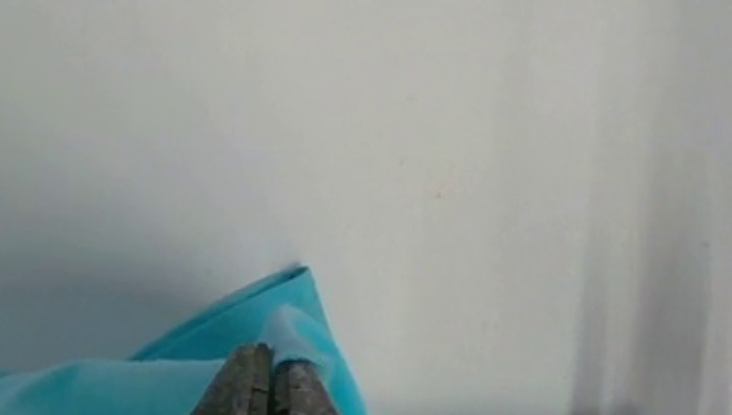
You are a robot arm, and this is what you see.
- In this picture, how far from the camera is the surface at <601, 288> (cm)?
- approximately 52.9cm
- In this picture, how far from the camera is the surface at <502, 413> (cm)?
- approximately 47.0cm
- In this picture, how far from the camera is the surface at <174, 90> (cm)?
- approximately 38.0cm
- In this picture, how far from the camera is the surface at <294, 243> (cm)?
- approximately 40.6cm
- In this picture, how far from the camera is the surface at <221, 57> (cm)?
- approximately 39.6cm
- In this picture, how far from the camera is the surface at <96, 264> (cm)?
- approximately 34.8cm
